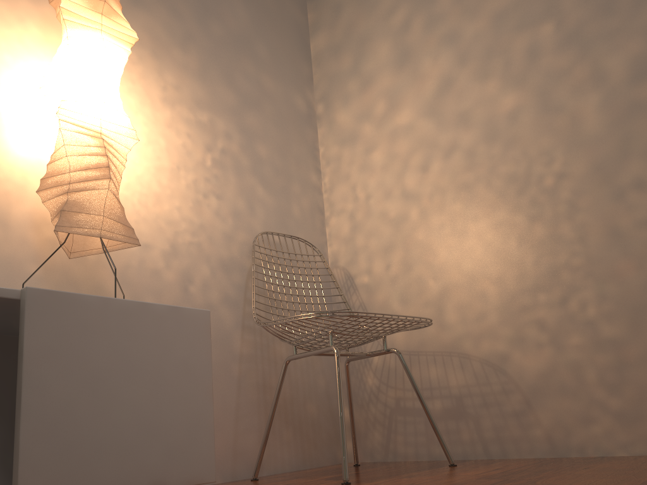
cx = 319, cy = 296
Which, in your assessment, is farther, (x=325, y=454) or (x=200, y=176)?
(x=325, y=454)

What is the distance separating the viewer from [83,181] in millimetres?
1355

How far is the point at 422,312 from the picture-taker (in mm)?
2133

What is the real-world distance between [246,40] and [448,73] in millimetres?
857

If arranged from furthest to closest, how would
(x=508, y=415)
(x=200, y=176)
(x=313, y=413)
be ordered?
(x=313, y=413)
(x=200, y=176)
(x=508, y=415)

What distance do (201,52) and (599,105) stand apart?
1.43m

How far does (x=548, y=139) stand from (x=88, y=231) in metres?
1.49

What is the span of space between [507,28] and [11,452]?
208 centimetres

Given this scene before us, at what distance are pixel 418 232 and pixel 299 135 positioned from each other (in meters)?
0.74

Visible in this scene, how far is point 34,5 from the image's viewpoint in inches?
64.7

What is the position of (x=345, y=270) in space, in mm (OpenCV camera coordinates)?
(114, -112, 2405)

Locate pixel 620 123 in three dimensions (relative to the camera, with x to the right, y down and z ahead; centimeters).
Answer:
(95, -54, 175)

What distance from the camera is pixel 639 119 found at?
5.63 ft

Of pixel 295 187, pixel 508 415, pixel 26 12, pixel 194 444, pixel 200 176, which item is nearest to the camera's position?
pixel 194 444

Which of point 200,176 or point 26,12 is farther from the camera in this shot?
point 200,176

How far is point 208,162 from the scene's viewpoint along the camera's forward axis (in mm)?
2046

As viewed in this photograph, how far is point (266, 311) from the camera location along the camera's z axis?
6.34 ft

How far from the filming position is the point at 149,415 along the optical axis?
1.15m

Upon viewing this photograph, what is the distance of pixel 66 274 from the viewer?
5.08 ft

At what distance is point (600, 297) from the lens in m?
1.73

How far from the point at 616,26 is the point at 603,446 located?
4.36ft

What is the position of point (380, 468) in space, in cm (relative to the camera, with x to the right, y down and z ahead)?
(20, 58, 188)
